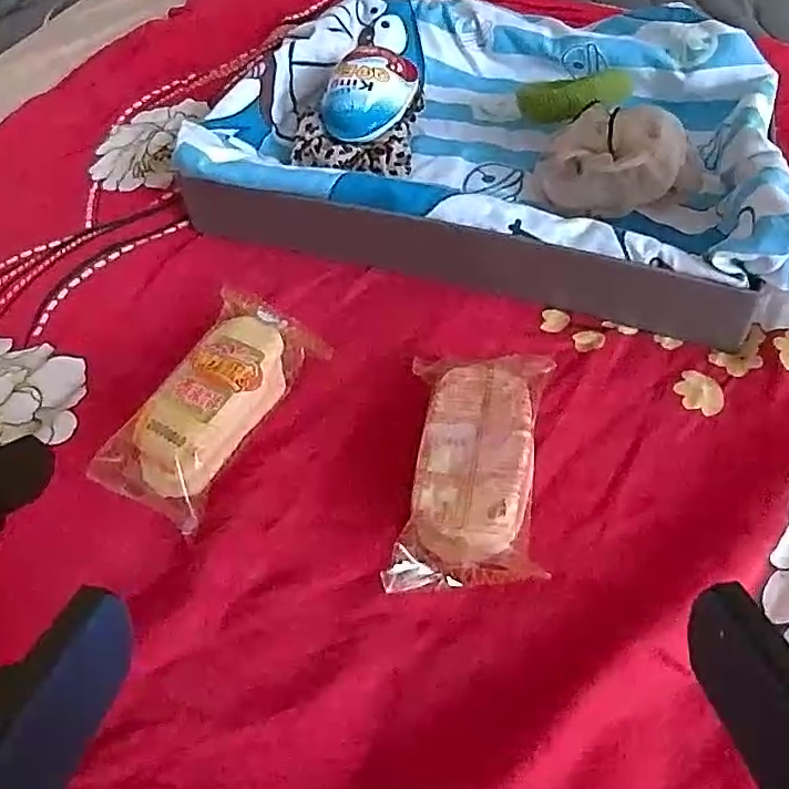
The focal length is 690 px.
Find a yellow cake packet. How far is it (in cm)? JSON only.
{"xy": [201, 413], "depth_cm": 26.0}
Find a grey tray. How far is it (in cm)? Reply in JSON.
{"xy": [478, 269], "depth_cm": 30.5}
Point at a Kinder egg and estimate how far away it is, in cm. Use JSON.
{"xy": [372, 98], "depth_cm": 34.7}
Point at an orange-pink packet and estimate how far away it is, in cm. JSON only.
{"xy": [478, 469], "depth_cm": 23.3}
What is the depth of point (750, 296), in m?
0.257
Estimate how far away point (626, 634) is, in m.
0.204
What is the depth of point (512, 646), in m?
0.211
